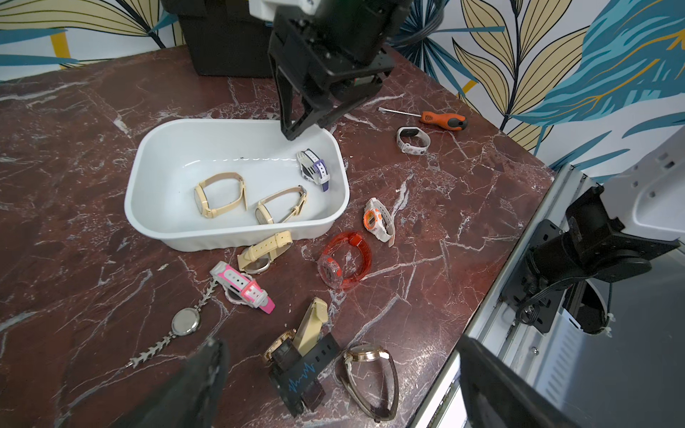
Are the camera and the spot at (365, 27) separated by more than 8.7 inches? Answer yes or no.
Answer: No.
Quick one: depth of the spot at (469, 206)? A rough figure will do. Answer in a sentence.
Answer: In this image, the depth of the spot at (469, 206) is roughly 17 inches.
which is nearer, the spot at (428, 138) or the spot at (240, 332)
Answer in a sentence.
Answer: When the spot at (428, 138) and the spot at (240, 332) are compared by distance to the camera, the closer is the spot at (240, 332).
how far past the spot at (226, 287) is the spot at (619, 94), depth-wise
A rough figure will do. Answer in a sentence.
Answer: With the spot at (226, 287) set to zero depth, the spot at (619, 94) sits at 7 inches.
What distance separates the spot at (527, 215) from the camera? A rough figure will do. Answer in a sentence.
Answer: In this image, the depth of the spot at (527, 215) is roughly 18 inches.
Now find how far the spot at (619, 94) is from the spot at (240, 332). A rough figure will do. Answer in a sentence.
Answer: The direct distance between the spot at (240, 332) and the spot at (619, 94) works out to 29 inches.
